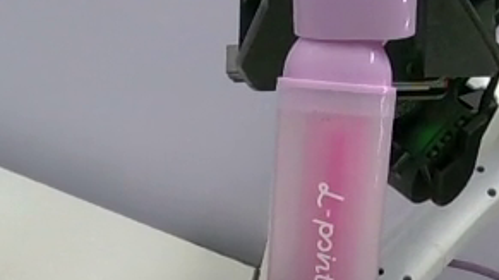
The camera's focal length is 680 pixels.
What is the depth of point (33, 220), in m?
0.675
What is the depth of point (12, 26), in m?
0.692
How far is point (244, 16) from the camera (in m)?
0.192
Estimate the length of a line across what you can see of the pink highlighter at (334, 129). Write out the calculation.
Actual size ≈ 2.1 cm
Edges: (277, 127), (390, 132)
Apparent size = √((390 − 277)² + (132 − 127)²) = 113 px
